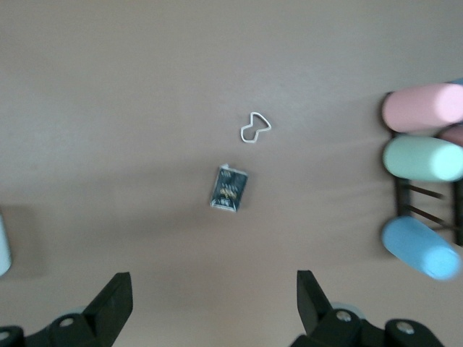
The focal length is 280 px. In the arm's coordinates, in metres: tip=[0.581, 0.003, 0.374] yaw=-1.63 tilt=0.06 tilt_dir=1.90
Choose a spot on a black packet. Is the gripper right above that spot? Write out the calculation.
Black packet: pixel (230, 182)
Where the gripper would land: (235, 179)
Offset right in the picture ≈ -0.011 m
Offset up in the picture ≈ -0.005 m
Picture right, in the arm's axes = (cos(yaw), sin(yaw)) = (cos(-1.63), sin(-1.63)) = (-0.059, -0.998)
Picture up, in the arm's axes = (-sin(yaw), cos(yaw)) = (0.998, -0.059)
Move = offset right × picture right + offset up × picture up = -0.011 × (-0.059, -0.998) + (-0.005) × (0.998, -0.059) = (-0.004, 0.011) m
Target = tip + move = (0.581, 0.003) + (-0.004, 0.011) = (0.577, 0.014) m
Length of the move = √((-0.004)² + 0.011²) = 0.012 m
Lined up (within 0.02 m)? 0.012 < 0.02, so yes
